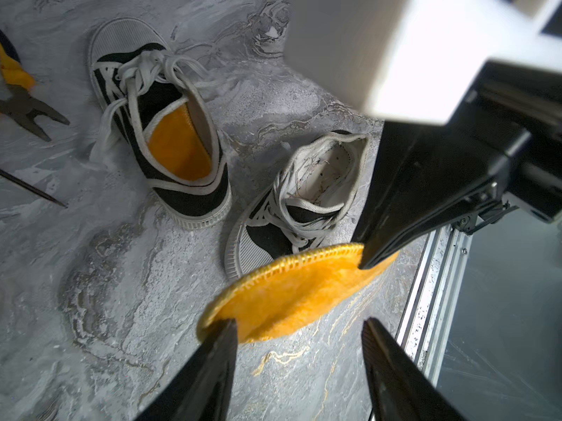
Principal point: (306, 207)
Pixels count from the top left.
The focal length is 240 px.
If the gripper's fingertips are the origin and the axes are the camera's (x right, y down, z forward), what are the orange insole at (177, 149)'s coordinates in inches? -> (-5.4, -4.0, 6.6)
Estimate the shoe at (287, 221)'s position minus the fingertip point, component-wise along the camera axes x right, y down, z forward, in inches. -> (-0.6, -1.1, 5.8)
